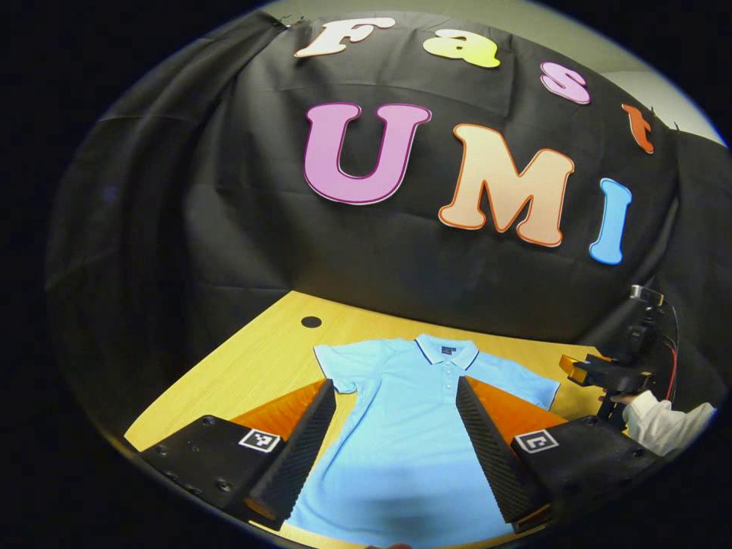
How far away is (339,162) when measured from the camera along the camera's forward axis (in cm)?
54.5

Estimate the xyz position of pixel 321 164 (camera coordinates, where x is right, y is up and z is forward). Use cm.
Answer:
(-12.2, 31.5, 55.5)

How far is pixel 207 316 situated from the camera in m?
0.800

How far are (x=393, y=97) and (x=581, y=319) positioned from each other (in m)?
0.863

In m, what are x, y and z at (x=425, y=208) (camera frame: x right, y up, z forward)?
(0.136, 0.176, 0.538)

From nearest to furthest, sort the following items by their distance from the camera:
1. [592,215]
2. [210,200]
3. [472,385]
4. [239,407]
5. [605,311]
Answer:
[472,385], [239,407], [592,215], [605,311], [210,200]

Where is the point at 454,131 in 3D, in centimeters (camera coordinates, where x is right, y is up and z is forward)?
(19.0, 38.1, 44.8)

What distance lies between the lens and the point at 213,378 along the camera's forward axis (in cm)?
36.1

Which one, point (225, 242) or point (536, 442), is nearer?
point (536, 442)

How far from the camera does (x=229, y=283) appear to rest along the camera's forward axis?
0.730 meters

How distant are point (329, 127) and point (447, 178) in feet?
1.092

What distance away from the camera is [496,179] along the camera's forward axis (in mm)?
462

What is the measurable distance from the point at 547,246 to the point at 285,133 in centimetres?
76.7

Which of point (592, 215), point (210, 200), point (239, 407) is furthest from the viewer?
point (210, 200)

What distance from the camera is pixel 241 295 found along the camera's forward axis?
29.22 inches

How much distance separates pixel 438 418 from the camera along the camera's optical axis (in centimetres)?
33.2

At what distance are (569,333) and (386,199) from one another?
68.7 centimetres

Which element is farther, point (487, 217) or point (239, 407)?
point (487, 217)

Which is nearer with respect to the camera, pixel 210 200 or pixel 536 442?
pixel 536 442

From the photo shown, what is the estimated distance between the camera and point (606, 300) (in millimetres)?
448

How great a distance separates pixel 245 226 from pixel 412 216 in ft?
1.623

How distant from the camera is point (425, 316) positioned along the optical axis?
64.5cm

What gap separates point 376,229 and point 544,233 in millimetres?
422
